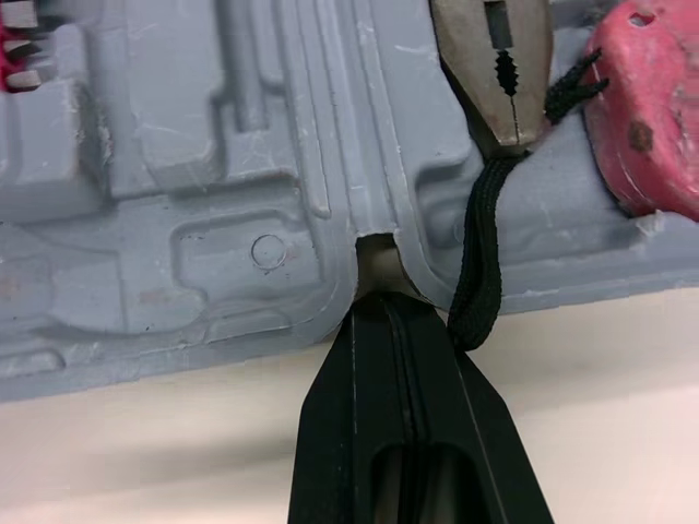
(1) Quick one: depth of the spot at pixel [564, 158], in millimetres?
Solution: 97 mm
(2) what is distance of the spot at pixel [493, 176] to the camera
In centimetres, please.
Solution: 9.0 cm
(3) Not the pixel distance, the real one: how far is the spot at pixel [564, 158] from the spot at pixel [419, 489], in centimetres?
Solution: 7.8 cm
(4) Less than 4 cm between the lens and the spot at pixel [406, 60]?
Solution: no
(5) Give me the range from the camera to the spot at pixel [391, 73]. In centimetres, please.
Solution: 8.8 cm
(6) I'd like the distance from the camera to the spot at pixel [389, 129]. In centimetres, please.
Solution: 8.6 cm
